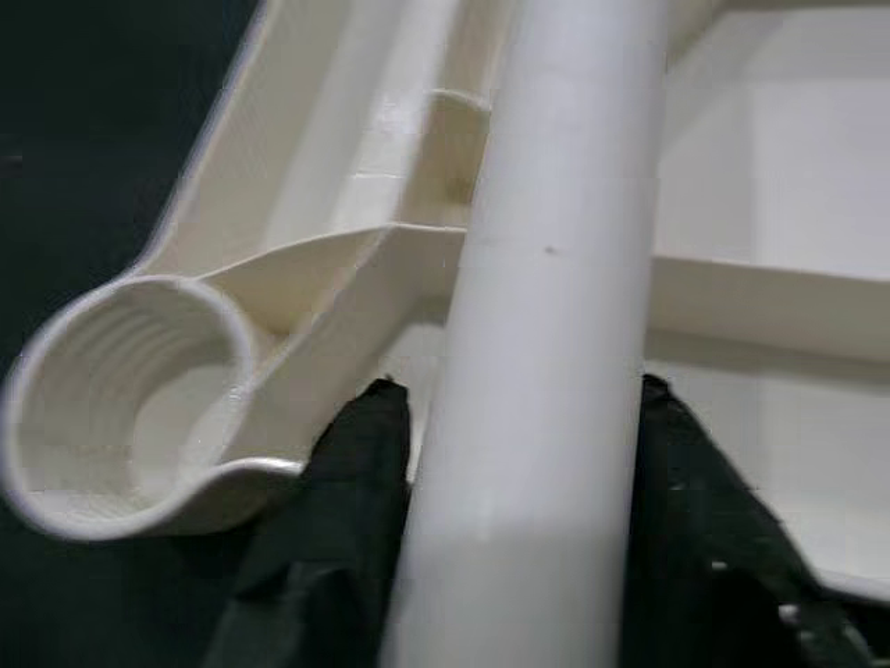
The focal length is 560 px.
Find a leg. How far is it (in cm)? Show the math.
Position in the image: (556, 279)
Opposite edges: (447, 327), (642, 344)
Apparent size = √((642 − 447)² + (344 − 327)²) = 196 px
True size ≈ 2.8 cm
Depth = focal length × true size / apparent size = 560 × 2.8 / 196 = 8.0 cm
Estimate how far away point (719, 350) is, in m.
0.121
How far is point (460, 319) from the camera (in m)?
0.083
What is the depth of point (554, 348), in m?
0.074
